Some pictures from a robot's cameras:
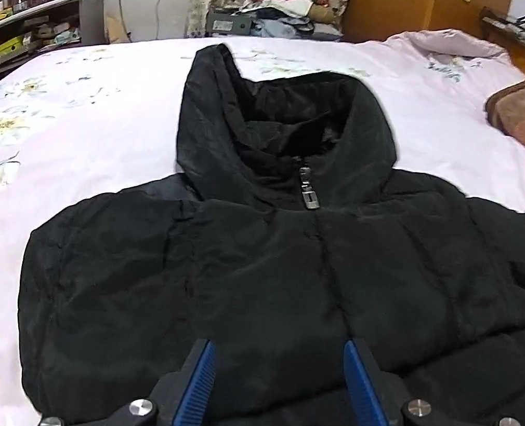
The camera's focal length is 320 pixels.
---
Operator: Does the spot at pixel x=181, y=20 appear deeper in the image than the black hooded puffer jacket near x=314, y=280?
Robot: Yes.
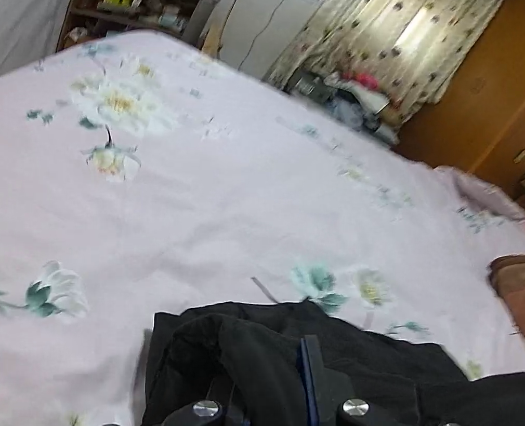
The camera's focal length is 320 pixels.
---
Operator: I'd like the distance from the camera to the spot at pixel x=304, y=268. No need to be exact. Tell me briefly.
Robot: 45 centimetres or so.
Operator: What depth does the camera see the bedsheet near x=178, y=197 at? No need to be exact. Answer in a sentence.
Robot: It's 42 centimetres away.
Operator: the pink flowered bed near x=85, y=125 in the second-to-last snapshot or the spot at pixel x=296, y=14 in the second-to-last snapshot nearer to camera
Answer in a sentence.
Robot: That's the pink flowered bed near x=85, y=125 in the second-to-last snapshot.
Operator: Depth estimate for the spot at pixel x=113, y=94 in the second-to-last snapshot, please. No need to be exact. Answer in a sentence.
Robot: The spot at pixel x=113, y=94 in the second-to-last snapshot sits about 52 centimetres away.
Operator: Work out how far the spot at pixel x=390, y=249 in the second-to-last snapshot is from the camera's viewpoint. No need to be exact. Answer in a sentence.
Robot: That's 24 centimetres.
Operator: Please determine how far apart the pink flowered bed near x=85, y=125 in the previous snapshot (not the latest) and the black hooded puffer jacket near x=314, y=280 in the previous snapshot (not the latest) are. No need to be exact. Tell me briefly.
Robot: Best guess: 42 centimetres.
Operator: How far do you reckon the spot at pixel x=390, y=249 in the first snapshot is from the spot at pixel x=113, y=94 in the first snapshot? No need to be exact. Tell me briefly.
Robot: ~54 centimetres
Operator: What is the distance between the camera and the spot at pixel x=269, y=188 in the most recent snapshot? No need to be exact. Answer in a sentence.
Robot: I'd estimate 55 centimetres.
